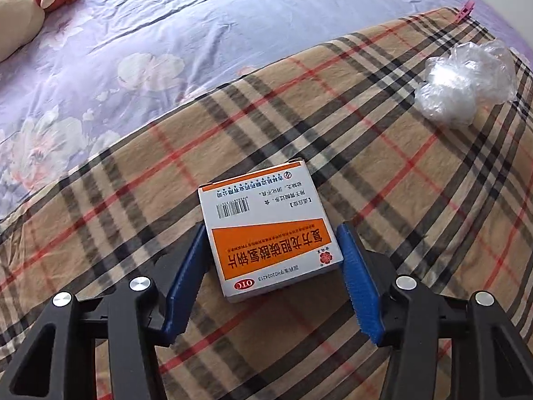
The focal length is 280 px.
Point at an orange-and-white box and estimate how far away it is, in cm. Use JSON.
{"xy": [269, 229], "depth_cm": 11.1}
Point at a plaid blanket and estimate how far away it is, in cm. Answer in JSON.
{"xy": [472, 209], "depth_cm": 13.5}
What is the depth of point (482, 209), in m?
0.135
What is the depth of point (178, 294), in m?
0.075
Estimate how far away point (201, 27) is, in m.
0.575
